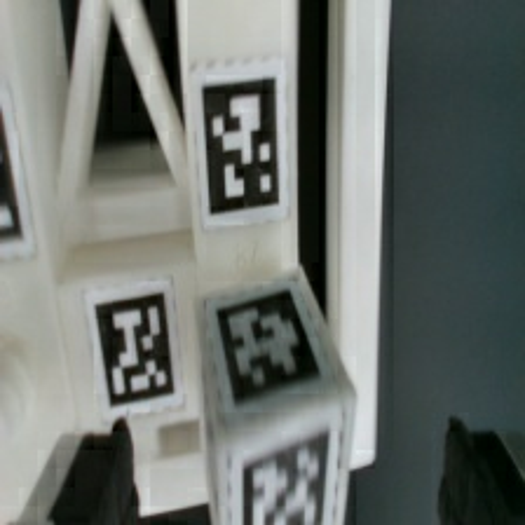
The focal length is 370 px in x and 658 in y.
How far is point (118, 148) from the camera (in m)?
0.138
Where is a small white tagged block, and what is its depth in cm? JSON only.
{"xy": [280, 399], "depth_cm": 8.1}
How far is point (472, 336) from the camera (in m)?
0.238
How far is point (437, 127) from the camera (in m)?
0.207
